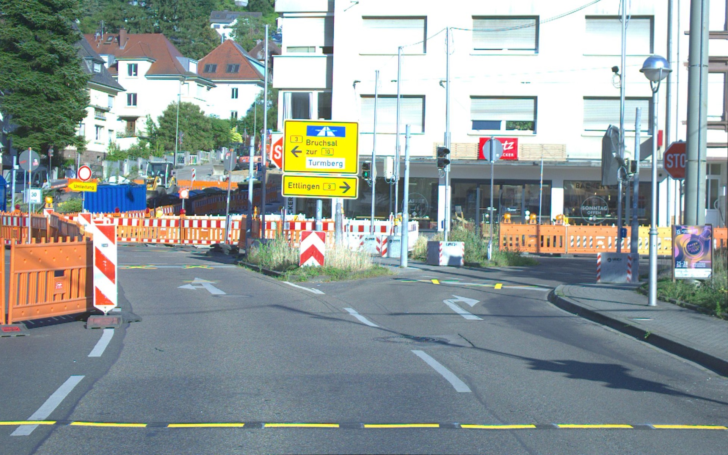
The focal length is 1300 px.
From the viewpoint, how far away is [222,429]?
8.93m

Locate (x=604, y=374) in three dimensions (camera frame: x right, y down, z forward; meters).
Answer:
(2.26, 1.41, 12.12)

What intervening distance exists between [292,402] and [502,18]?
40407mm

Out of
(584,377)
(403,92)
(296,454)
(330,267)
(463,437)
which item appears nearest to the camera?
(296,454)

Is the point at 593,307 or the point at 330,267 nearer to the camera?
the point at 593,307

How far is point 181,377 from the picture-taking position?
1160cm

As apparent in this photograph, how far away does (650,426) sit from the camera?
9.26 metres

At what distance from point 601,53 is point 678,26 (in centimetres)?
293

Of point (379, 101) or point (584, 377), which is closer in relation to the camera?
point (584, 377)

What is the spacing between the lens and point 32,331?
15.0 meters

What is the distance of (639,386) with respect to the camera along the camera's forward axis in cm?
1139

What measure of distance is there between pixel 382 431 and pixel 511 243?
111 ft

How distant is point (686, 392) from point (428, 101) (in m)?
38.8

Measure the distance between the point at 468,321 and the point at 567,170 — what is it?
103 feet

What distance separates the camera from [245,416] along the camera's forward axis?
951 cm

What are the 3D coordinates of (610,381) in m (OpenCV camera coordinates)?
(2.24, 1.41, 11.65)

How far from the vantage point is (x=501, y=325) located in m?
17.1

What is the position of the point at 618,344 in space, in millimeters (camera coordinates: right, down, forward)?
(2972, 1391, 14993)

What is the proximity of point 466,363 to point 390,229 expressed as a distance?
1286 inches

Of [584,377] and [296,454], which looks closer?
[296,454]

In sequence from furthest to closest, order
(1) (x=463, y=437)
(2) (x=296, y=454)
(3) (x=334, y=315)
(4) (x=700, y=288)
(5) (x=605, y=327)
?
1. (4) (x=700, y=288)
2. (3) (x=334, y=315)
3. (5) (x=605, y=327)
4. (1) (x=463, y=437)
5. (2) (x=296, y=454)

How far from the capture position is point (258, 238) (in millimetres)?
37541

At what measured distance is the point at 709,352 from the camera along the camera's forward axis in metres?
13.5
